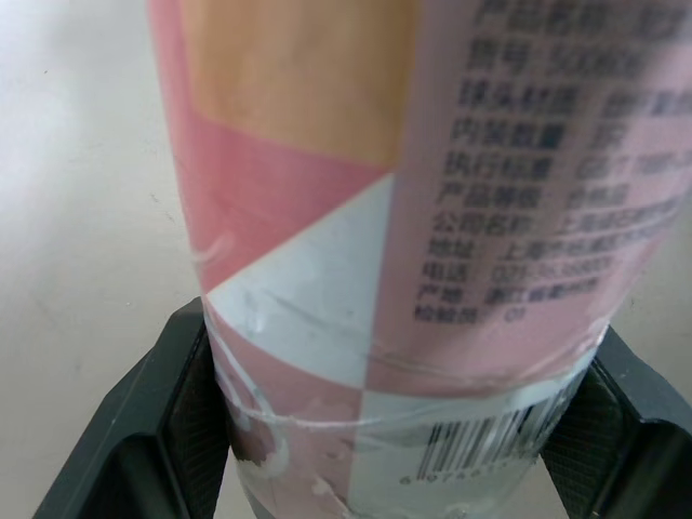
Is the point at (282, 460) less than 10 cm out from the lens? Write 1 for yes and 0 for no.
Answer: 1
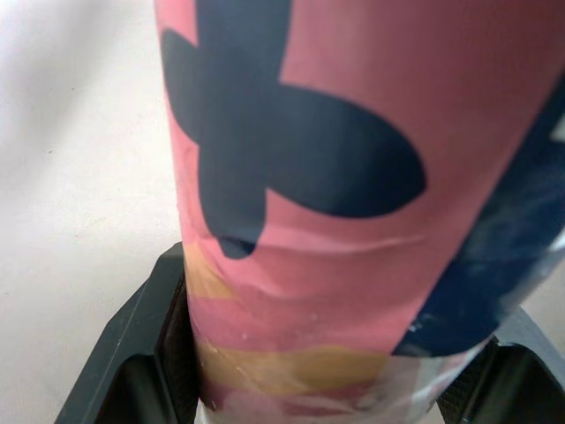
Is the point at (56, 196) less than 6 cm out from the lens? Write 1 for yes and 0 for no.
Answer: 0
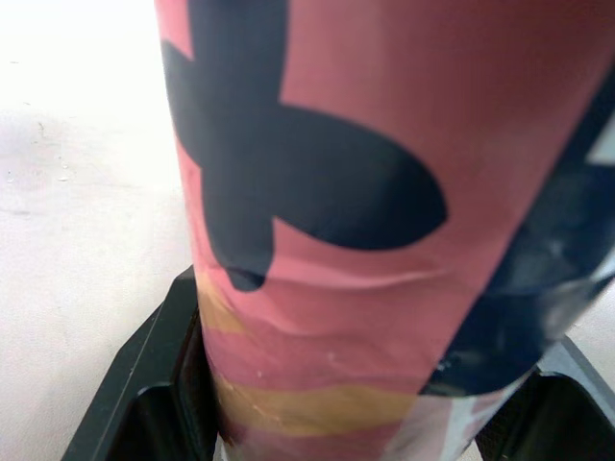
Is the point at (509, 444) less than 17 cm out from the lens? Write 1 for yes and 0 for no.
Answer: 1
